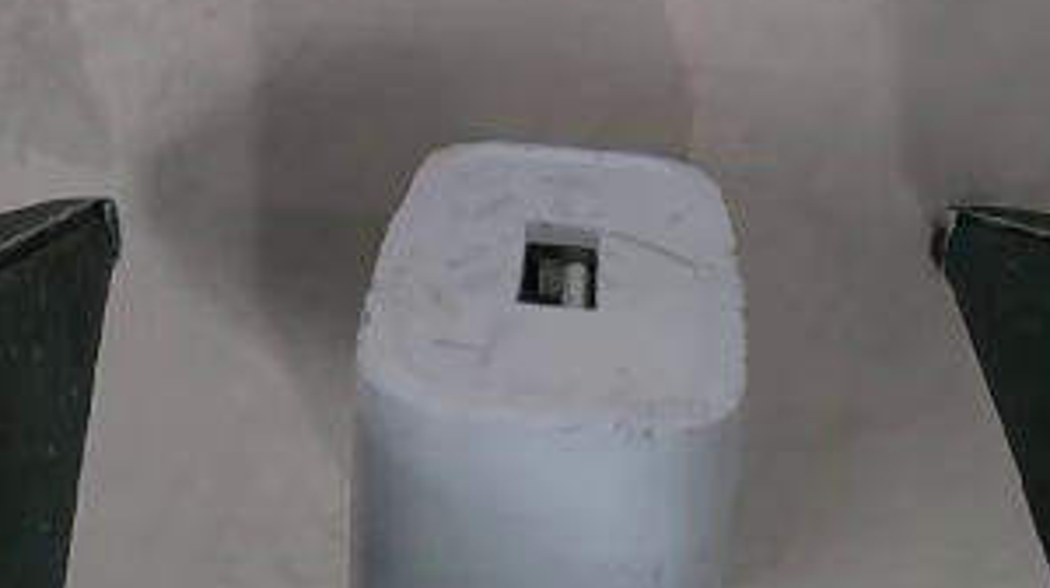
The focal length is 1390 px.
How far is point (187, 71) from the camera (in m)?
0.105
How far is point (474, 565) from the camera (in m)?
0.077
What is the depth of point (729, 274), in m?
0.084
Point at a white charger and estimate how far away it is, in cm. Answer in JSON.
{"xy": [554, 418], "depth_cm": 7.4}
